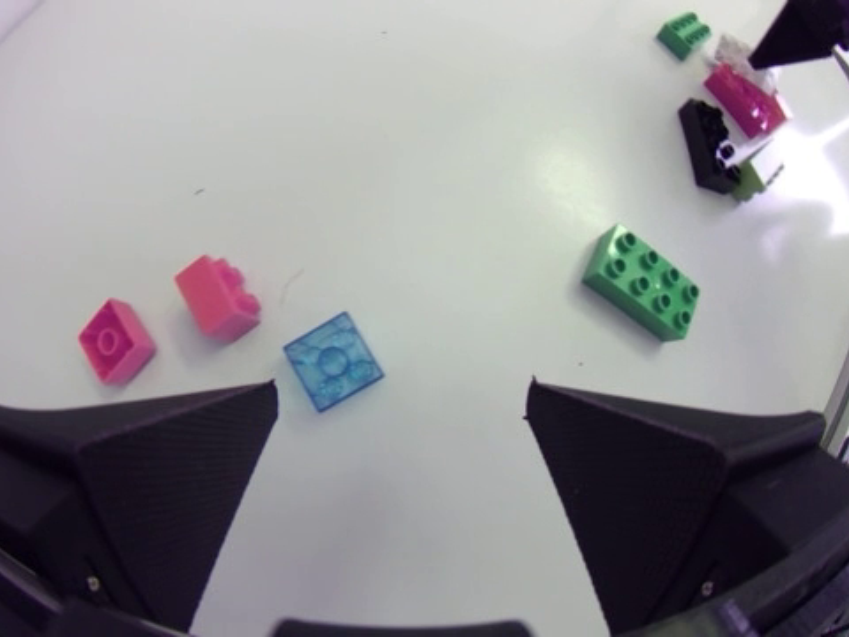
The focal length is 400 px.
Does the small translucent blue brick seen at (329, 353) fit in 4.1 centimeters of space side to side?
Yep

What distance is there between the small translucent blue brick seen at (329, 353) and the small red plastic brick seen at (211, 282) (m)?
It's about 0.059 meters.

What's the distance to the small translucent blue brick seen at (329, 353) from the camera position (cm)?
16.2 centimeters, roughly.

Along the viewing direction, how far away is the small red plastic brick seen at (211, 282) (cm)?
The small red plastic brick seen at (211, 282) sits about 15.7 centimeters away.

